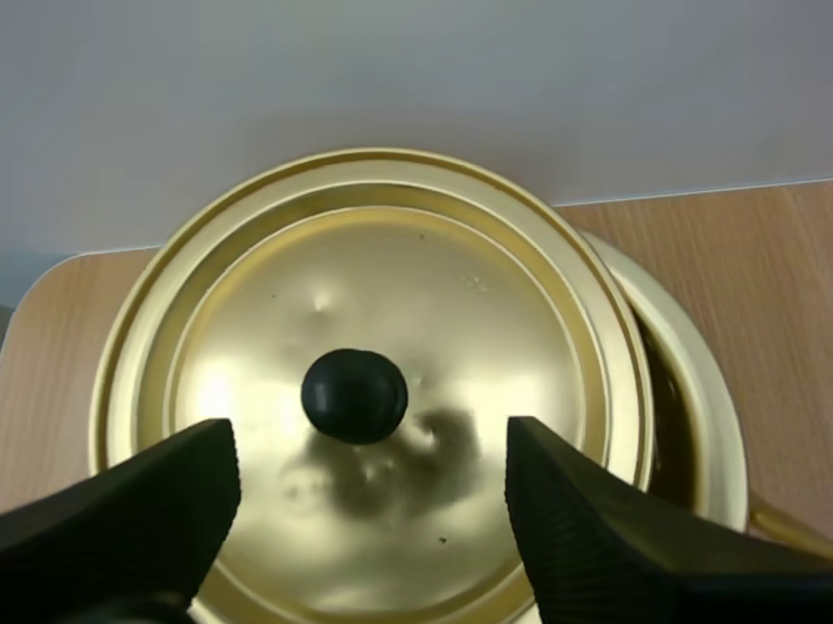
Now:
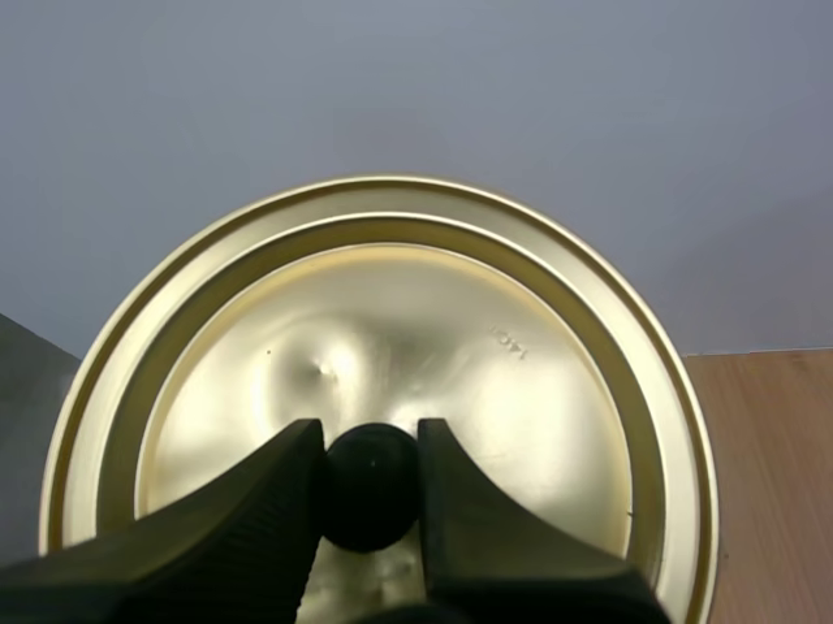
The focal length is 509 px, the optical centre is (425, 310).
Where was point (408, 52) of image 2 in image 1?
out of view
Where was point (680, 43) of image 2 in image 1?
out of view
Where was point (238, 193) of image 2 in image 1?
out of view
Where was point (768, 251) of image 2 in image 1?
out of view
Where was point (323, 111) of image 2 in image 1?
out of view
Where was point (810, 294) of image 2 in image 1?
out of view
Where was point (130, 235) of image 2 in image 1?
out of view
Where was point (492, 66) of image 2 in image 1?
out of view
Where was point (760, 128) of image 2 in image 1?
out of view
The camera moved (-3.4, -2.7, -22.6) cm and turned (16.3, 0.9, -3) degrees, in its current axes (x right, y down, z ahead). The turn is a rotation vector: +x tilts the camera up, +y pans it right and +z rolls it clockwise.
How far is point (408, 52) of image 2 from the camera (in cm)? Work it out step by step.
Match in image 1: out of view, so can't triangulate
Depth ≈ 22.6 cm
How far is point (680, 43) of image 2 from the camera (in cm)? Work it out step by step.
Match in image 1: out of view, so can't triangulate
Depth ≈ 21.9 cm
